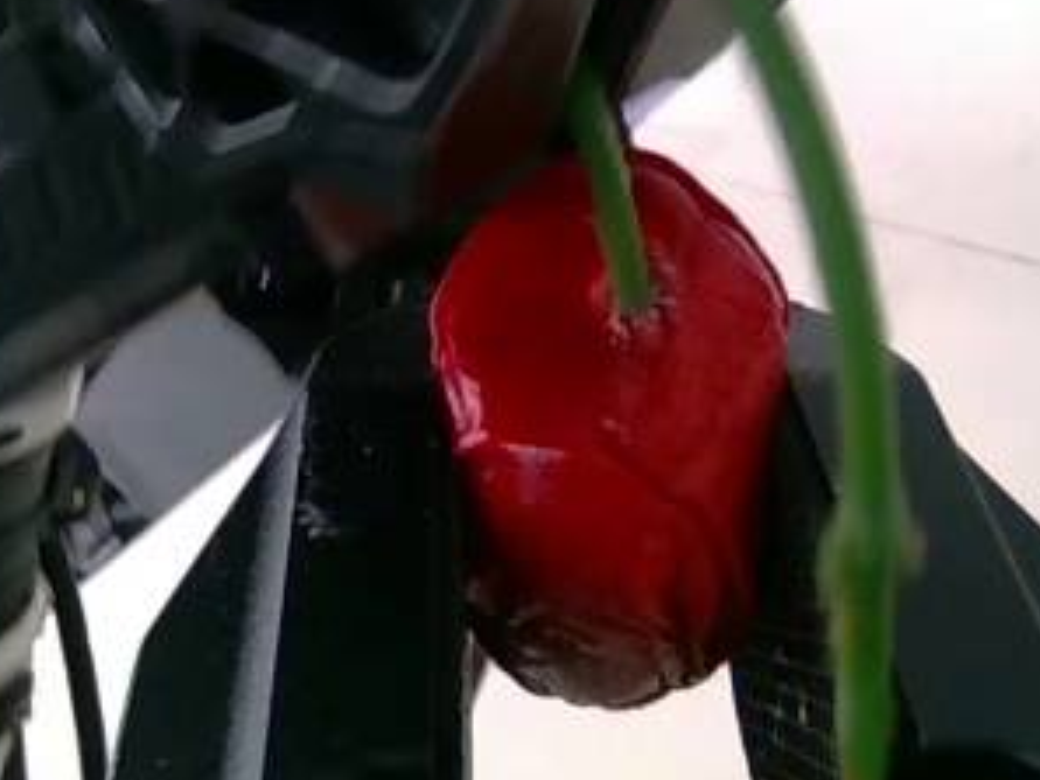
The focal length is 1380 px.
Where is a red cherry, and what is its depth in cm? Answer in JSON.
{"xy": [611, 428], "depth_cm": 6.8}
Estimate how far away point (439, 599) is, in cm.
6.1
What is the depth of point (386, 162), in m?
0.074
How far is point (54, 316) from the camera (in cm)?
9.9
